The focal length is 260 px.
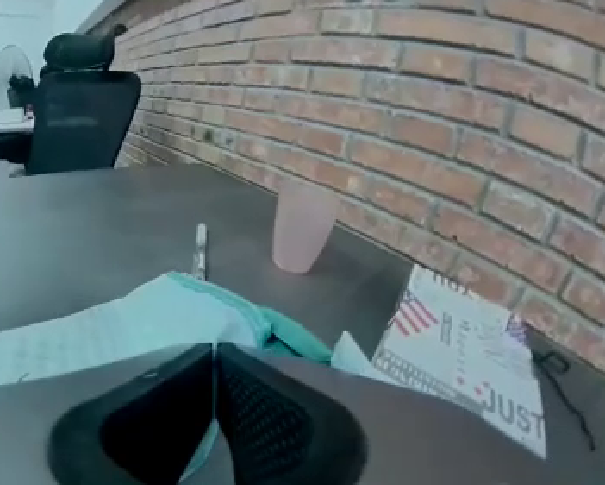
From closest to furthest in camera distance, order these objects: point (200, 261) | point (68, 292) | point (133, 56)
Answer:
1. point (68, 292)
2. point (200, 261)
3. point (133, 56)

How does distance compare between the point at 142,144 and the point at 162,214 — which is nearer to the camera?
the point at 162,214

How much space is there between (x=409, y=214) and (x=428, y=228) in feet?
0.129

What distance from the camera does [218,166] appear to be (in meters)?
0.705

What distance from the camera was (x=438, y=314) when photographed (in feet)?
0.940

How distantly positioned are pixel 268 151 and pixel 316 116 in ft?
0.479

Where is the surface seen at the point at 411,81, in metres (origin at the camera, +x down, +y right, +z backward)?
(-0.257, 0.195, -0.399)

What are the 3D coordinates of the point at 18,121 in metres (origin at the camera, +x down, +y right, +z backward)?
(-0.724, -1.655, -0.857)

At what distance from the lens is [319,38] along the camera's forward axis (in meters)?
0.451

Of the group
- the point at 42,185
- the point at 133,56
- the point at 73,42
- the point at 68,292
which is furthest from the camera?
the point at 133,56

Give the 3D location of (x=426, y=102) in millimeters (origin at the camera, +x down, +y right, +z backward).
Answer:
(-218, 214, -398)

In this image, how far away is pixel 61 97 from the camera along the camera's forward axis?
21.54 inches

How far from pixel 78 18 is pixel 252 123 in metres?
1.843

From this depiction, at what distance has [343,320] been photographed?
295mm

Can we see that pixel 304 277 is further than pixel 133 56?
No

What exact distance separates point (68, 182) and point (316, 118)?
0.545 meters

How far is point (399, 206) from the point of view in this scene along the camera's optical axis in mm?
471

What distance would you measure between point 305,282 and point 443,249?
10.25 inches

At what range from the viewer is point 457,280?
44.3 cm

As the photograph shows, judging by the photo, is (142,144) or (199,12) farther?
(142,144)

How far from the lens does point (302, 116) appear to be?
524 millimetres

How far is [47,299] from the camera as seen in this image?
0.560ft

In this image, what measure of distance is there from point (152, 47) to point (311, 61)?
0.784 m
